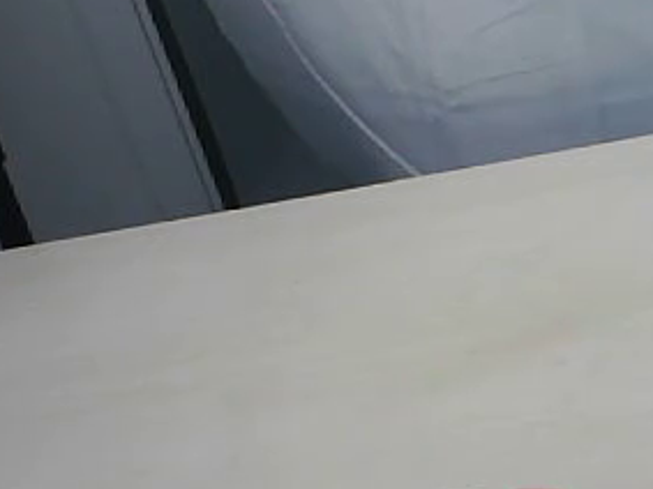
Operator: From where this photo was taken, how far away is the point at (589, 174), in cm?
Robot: 68.1 cm
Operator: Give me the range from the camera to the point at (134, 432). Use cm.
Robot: 55.1 cm
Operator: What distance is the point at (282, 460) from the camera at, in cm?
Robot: 49.5 cm
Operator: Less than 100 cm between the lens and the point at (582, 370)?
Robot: Yep
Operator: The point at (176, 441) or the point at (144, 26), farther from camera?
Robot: The point at (144, 26)
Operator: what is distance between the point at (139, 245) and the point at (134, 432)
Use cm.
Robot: 22.7 cm
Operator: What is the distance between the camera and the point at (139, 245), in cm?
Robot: 75.8 cm
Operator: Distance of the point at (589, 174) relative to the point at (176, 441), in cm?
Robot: 30.3 cm
